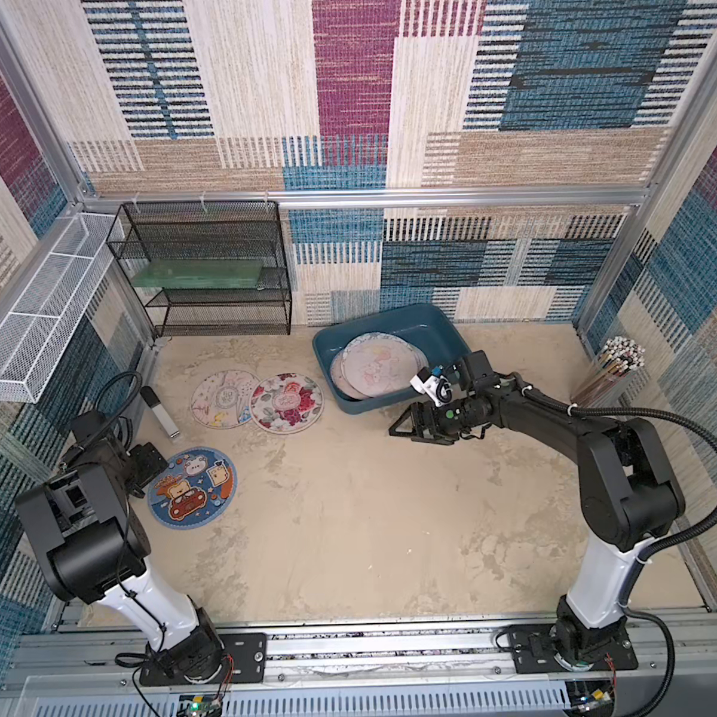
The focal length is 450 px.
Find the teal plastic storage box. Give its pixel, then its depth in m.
(444, 345), 1.172 m
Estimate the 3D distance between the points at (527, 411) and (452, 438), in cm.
22.1
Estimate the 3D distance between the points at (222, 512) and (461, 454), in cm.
51.5
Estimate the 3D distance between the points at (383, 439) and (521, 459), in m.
0.30
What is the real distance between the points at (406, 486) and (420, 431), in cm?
17.4
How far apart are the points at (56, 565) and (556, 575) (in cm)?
79.6
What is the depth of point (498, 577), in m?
0.83
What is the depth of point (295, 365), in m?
1.17
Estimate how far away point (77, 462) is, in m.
0.57
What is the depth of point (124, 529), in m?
0.49
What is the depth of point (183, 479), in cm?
95.8
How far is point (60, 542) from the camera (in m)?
0.47
